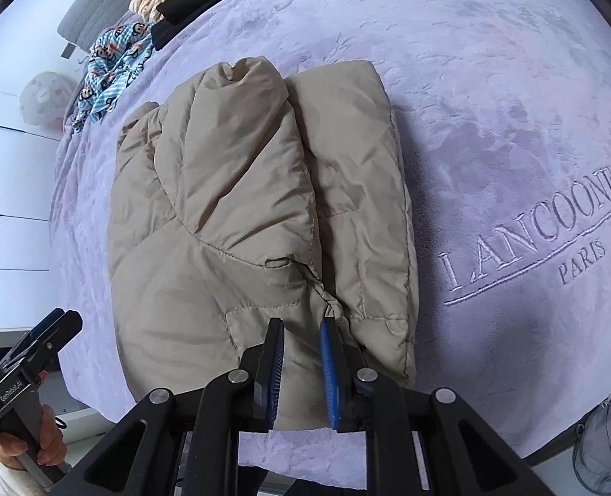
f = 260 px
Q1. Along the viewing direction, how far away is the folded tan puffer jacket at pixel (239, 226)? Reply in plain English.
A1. In this image, the depth of the folded tan puffer jacket at pixel (239, 226) is roughly 13.6 centimeters.

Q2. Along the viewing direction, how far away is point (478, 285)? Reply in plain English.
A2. In this image, the depth of point (478, 285) is roughly 14.6 centimeters.

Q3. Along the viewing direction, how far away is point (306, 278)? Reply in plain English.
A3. In this image, the depth of point (306, 278) is roughly 13.5 centimeters.

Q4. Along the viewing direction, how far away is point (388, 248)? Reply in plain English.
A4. In this image, the depth of point (388, 248) is roughly 12.4 centimeters.

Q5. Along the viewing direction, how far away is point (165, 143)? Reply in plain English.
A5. In this image, the depth of point (165, 143) is roughly 16.3 centimeters.

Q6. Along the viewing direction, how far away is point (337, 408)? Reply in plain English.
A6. In this image, the depth of point (337, 408) is roughly 6.5 centimeters.

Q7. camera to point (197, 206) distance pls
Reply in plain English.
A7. In this image, the depth of point (197, 206) is roughly 14.4 centimeters.

